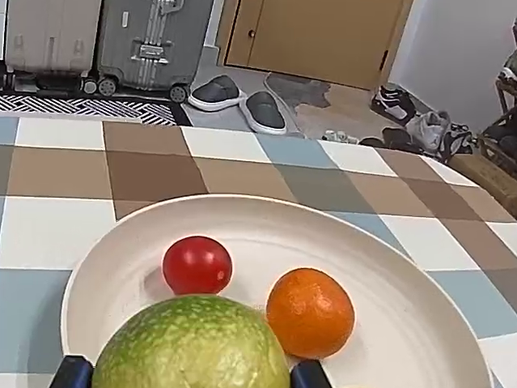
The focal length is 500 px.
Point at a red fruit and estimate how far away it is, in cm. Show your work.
Location: (197, 264)
Edge pixels: (161, 266), (231, 263)
Apparent span = sqrt((231 - 161)**2 + (266 - 263)**2) = 70 px
Real span ~ 3.2 cm
Distance = focal length * real span / apparent span = 500 * 3.2 / 70 = 22.9 cm
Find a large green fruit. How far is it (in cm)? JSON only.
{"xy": [193, 377], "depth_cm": 10.0}
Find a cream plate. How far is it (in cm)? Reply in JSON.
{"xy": [413, 345], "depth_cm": 24.2}
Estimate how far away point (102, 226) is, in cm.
27.9
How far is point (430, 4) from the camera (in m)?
2.040
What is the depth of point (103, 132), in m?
0.374
